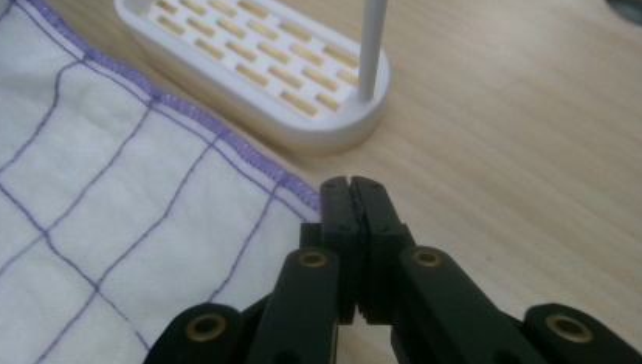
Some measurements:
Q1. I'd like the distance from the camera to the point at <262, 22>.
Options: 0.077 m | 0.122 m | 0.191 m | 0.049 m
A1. 0.191 m

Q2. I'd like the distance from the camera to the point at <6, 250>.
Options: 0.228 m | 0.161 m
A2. 0.161 m

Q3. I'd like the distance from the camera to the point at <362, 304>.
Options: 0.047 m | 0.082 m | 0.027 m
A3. 0.082 m

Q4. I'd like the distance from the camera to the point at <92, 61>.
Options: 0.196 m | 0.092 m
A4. 0.196 m

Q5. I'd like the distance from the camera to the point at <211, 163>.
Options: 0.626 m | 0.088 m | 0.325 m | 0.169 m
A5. 0.169 m

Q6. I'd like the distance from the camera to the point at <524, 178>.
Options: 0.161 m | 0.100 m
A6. 0.161 m

